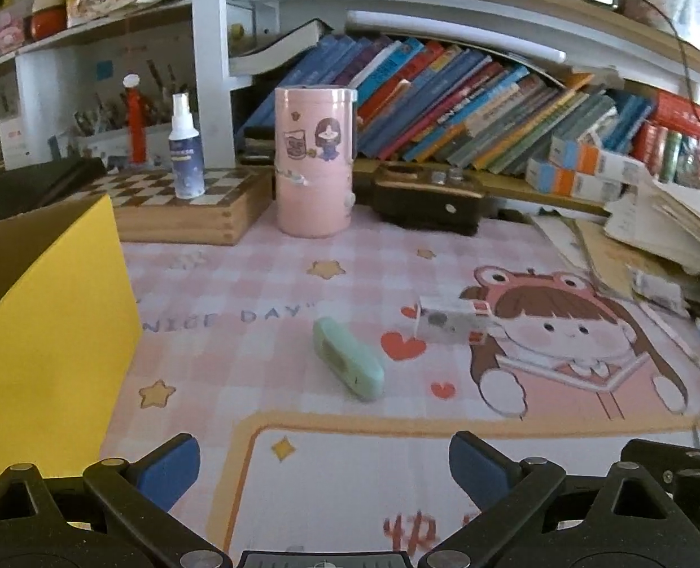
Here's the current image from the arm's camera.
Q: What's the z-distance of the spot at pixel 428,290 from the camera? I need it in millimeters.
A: 371 mm
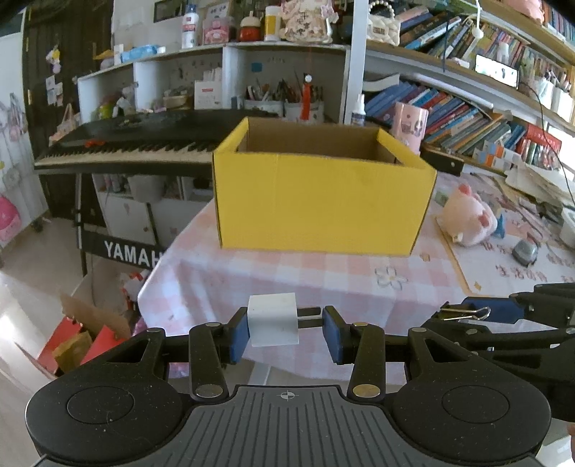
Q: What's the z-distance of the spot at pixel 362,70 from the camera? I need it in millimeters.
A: 596 mm
